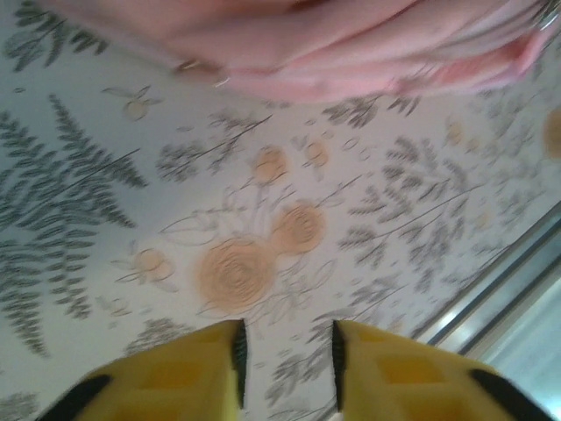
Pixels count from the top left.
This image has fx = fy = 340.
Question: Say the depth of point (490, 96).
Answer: Looks like 0.222 meters.

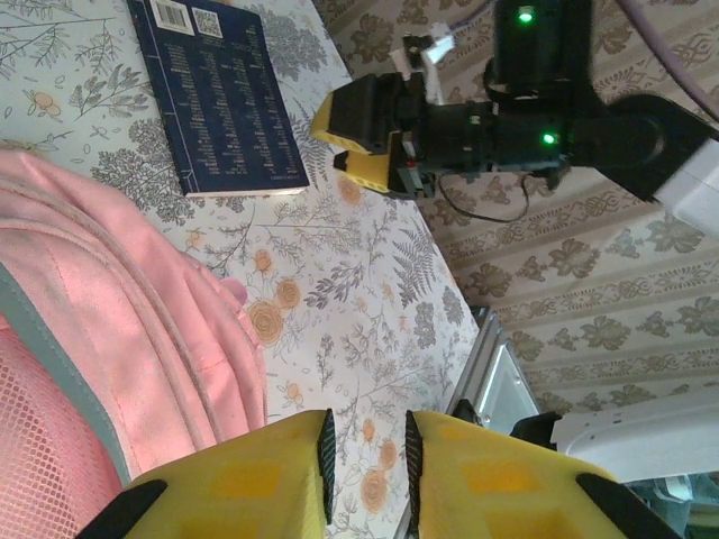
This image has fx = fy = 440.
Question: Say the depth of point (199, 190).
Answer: Looks like 0.353 meters.

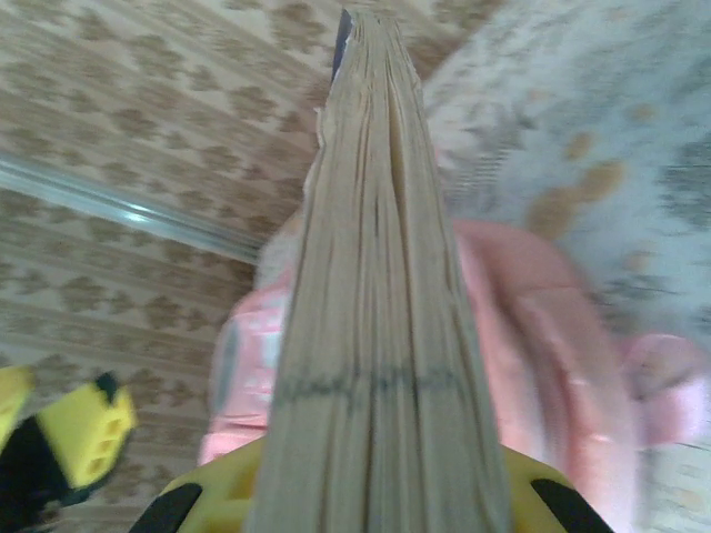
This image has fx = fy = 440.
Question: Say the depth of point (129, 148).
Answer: Looks like 0.713 meters.

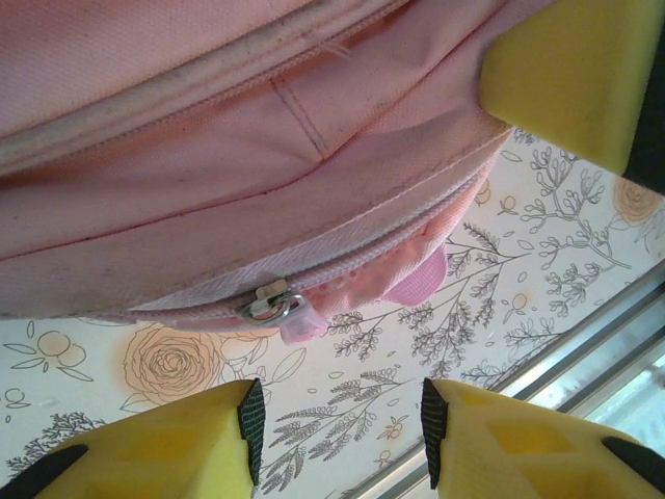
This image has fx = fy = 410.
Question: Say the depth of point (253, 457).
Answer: Looks like 0.084 meters.

